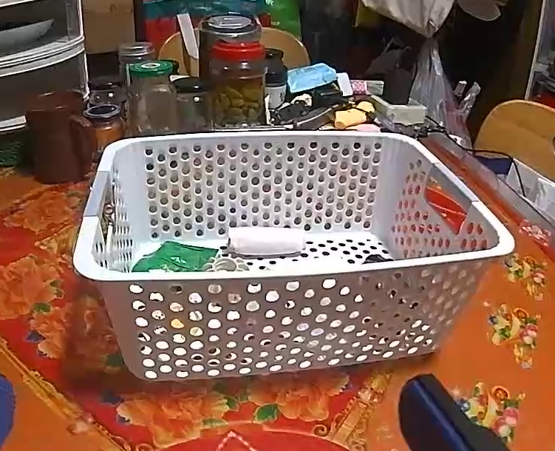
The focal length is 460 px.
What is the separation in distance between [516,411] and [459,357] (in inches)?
2.98

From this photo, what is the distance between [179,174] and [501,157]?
0.68 m

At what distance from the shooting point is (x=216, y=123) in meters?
0.75

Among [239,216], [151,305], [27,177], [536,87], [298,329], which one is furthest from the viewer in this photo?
[536,87]

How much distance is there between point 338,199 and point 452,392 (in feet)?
0.77

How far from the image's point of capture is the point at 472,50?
3.659 ft

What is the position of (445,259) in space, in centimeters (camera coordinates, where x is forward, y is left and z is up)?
(28.5, -11.2, -2.1)

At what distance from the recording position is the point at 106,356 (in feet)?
1.14

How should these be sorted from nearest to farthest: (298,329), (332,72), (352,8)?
(298,329), (332,72), (352,8)

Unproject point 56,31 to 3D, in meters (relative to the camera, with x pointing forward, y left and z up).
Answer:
(0.593, 0.327, 0.305)

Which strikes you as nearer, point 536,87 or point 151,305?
point 151,305

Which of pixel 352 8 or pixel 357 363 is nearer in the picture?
pixel 357 363

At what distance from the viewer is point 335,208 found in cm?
49.2

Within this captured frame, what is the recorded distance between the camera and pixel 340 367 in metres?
0.36

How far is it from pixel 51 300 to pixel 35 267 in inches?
2.39

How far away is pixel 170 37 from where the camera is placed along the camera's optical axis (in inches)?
42.66

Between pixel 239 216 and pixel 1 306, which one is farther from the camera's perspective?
pixel 239 216

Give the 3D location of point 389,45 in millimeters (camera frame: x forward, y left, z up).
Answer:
(1127, -312, 477)

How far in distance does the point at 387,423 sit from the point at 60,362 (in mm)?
269

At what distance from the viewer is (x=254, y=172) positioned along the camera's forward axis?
45.5 cm

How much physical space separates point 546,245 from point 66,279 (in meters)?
0.60

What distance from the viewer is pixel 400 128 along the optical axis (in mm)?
785

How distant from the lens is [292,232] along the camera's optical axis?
1.521ft
